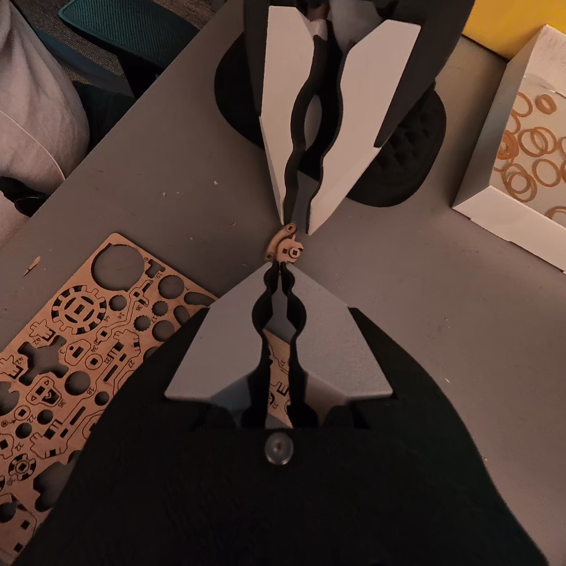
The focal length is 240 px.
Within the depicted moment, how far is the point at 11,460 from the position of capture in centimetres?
12.8

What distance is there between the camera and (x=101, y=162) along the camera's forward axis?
16.9cm

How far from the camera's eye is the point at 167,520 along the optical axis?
4.1cm

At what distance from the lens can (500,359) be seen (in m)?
0.18

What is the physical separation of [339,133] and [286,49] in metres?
0.04

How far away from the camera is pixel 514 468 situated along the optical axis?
6.55 inches

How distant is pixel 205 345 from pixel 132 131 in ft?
0.61

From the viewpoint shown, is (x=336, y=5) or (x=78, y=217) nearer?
(x=336, y=5)

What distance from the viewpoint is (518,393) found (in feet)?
0.58

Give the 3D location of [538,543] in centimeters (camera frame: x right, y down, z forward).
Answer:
(17.1, 17.4, 15.9)

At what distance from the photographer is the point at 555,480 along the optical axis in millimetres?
168

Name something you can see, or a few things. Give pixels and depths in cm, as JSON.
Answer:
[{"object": "grey counter", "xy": [429, 306], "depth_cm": 18.2}, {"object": "white box", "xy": [520, 171], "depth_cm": 21.7}]

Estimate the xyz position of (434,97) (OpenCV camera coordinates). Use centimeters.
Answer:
(12.6, -15.4, 19.7)

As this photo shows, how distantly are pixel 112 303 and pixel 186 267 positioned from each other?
51 millimetres

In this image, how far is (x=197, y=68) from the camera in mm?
194

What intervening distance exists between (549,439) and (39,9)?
1906mm

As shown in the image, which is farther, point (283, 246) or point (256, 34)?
point (283, 246)

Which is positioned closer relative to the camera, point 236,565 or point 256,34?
point 236,565
